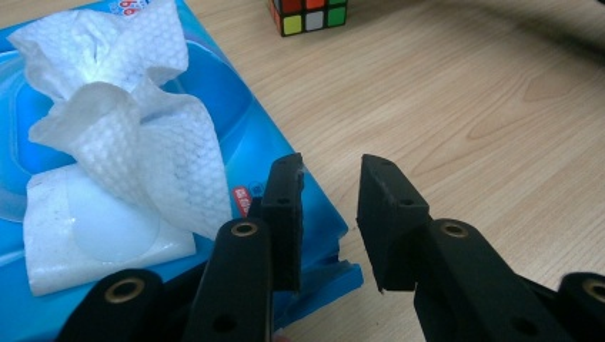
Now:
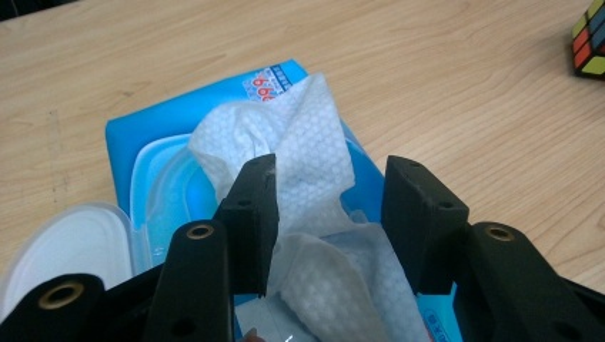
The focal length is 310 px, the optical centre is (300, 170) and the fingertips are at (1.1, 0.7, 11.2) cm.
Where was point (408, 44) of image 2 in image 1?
out of view
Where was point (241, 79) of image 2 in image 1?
[109, 1]
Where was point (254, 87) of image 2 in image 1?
[121, 8]
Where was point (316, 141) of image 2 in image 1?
[153, 36]
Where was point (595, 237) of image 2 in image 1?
[463, 146]
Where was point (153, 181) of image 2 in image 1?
out of view
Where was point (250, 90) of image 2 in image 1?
[116, 10]
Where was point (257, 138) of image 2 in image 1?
[98, 39]
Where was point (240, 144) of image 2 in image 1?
[79, 44]
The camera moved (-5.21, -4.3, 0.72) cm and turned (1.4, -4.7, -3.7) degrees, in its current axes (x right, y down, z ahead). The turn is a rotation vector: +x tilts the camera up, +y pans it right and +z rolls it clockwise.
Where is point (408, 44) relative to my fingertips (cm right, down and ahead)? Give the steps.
Match in image 1: out of view, so can't triangulate
Depth by eye ≈ 28.5 cm
Right of the camera = (x − centre x) × depth / focal length = (408 − 300) × 28.5 / 310 = 9.9 cm
Down from the camera = (y − centre y) × depth / focal length = (44 − 170) × 28.5 / 310 = -11.6 cm
From the fingertips = (right, down, depth) − fingertips = (9.9, -11.6, 28.5) − (1.1, 0.7, 11.2) = (8.8, -12.3, 17.3) cm
Would the fingertips close on that exact spot? no
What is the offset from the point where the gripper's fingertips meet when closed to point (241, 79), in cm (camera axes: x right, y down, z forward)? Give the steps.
Match in image 1: (109, 1)
Lens distortion: small
With the camera's turn undone = (109, 1) rotated by (-1.4, 4.7, 3.7) degrees = (155, 7)
Disparity in x = 155 − 241 = -86 px
Pixels from centre = 155 − 300 = -145 px
Depth = (focal length × move right − pixels from centre × move ahead) / disparity = (310 × (-5.21) − (-145) × 0.72) / (-86) = (-1615.1 − (-104.4)) / (-86) = -1510.7 / (-86) = 17.6 cm
Right of the camera = (x − centre x) × depth / focal length = (241 − 300) × 17.6 / 310 = -3.3 cm
Down from the camera = (y − centre y) × depth / focal length = (79 − 170) × 17.6 / 310 = -5.2 cm
From the fingertips = (right, down, depth) − fingertips = (-3.3, -5.2, 17.6) − (1.1, 0.7, 11.2) = (-4.4, -5.9, 6.4) cm
Would the fingertips close on that exact spot? no
